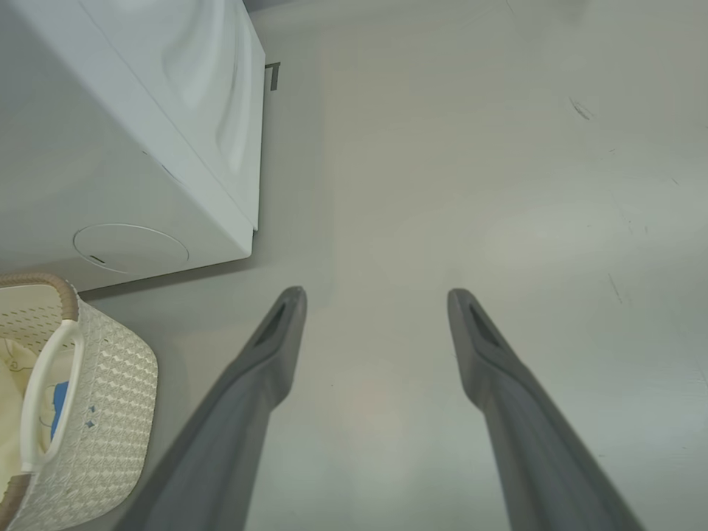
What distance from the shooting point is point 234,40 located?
21.78 inches

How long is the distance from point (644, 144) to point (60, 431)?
0.688m

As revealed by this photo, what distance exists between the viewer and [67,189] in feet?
1.064

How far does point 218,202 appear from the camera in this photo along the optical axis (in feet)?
1.306

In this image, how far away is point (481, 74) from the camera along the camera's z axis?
0.596m

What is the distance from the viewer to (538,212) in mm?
439

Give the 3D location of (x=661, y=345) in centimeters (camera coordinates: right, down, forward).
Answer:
(29.3, 7.6, 32.6)

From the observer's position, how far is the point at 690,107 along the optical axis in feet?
1.549

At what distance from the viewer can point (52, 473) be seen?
0.836 ft

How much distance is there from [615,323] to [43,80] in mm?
513

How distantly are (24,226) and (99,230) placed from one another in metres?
0.066

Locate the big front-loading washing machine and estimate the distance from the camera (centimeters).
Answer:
(74, 147), 29.1 centimeters

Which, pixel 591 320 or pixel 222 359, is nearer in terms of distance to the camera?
pixel 591 320

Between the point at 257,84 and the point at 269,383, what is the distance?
25.95 inches

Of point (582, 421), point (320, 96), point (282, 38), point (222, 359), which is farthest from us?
point (282, 38)

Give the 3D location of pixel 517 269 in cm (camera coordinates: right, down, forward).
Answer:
(18.4, 0.5, 40.5)

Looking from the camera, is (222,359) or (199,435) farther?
(222,359)

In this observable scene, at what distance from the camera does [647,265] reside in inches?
14.71
